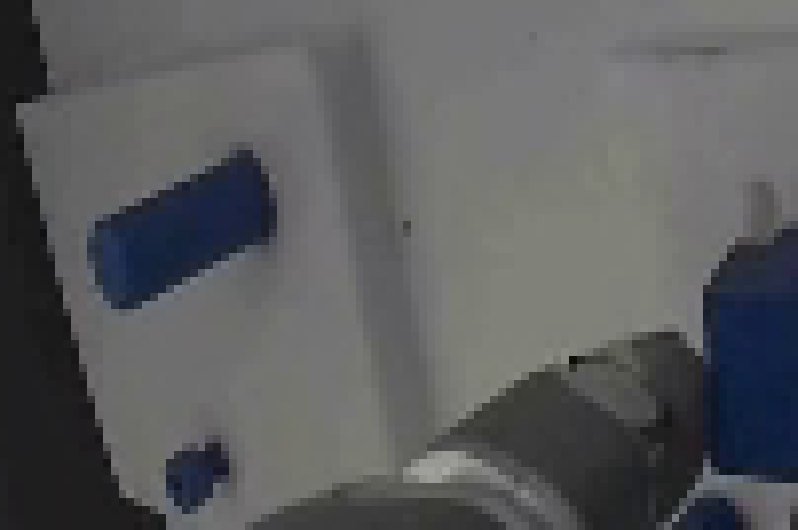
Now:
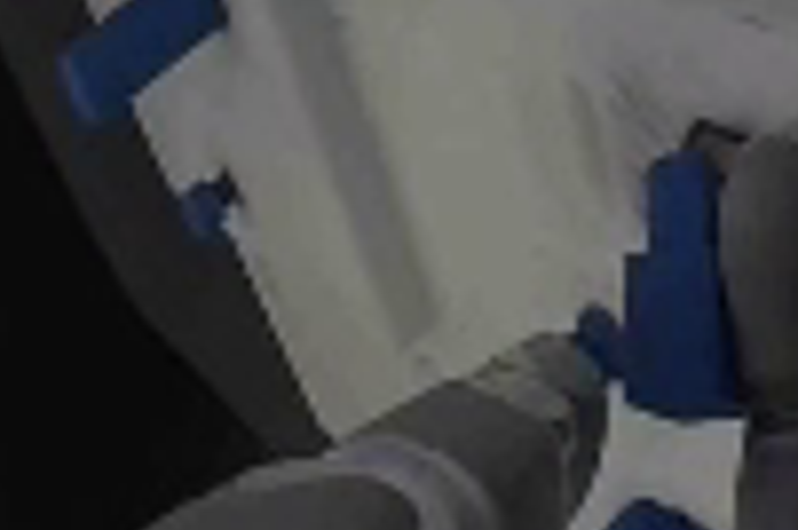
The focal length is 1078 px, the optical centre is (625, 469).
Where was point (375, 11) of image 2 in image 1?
[462, 204]
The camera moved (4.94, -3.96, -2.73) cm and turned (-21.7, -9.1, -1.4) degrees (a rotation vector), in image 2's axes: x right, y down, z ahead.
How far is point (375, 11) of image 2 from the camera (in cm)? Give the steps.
In image 1: (462, 204)
Lens distortion: too large to triangulate
Estimated depth ≈ 19.8 cm
